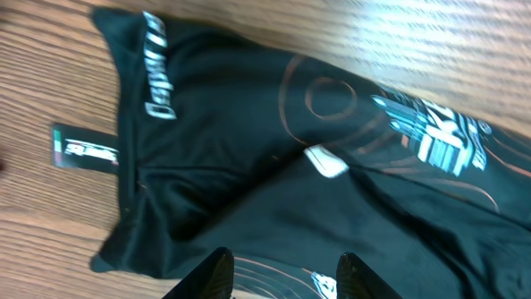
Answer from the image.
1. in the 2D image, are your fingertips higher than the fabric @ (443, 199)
No.
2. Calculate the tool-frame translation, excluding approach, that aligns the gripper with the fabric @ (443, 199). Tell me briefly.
Go 10.4 cm right and 3.5 cm down.
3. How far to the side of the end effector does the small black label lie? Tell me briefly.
Looks like 13.6 cm left.
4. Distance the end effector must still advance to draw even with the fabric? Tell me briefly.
Around 8.9 cm to go.
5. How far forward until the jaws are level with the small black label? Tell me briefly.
10.6 cm more.
